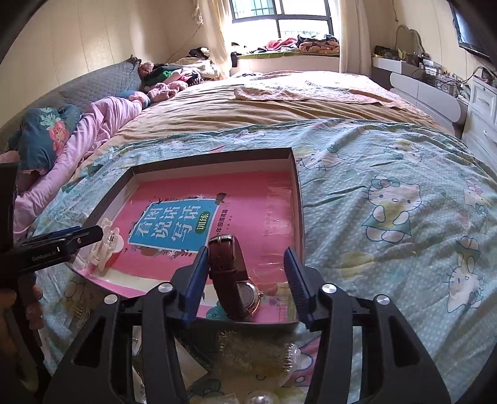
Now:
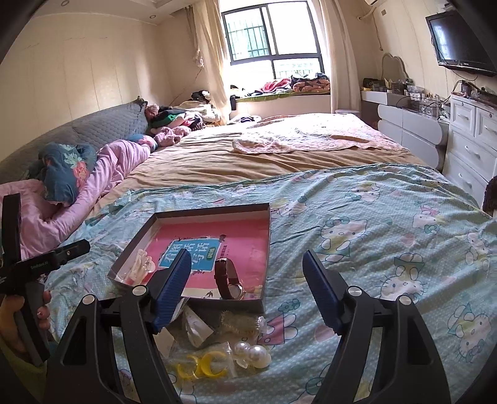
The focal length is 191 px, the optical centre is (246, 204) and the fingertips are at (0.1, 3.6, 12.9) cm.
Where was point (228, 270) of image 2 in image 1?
[236, 259]
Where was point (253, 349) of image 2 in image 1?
out of view
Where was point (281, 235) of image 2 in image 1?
[312, 195]
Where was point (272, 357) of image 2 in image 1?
out of view
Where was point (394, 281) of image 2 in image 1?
[458, 274]
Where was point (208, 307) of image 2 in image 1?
[196, 323]
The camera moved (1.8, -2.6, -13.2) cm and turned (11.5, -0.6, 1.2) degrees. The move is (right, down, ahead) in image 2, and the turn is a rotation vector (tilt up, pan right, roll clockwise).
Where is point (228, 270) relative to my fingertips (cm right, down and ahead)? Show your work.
Match in image 1: (236, 259)
Lens distortion: too large to triangulate
Depth: about 27.0 cm
Right of the camera: about -2.7 cm
Down from the camera: about 9.7 cm
From the fingertips = (right, down, depth) - fingertips = (-2.7, 9.7, 27.0) - (0.1, 3.6, 12.9) = (-2.8, 6.1, 14.1) cm
Would the fingertips close on that exact spot? no
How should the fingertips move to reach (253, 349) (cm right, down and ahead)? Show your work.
Match in image 1: out of view, so can't triangulate
Depth: about 16.5 cm
Right of the camera: about 0.8 cm
Down from the camera: about 16.0 cm
From the fingertips = (right, down, depth) - fingertips = (0.8, 16.0, 16.5) - (0.1, 3.6, 12.9) = (0.7, 12.4, 3.6) cm
Would the fingertips close on that exact spot? no
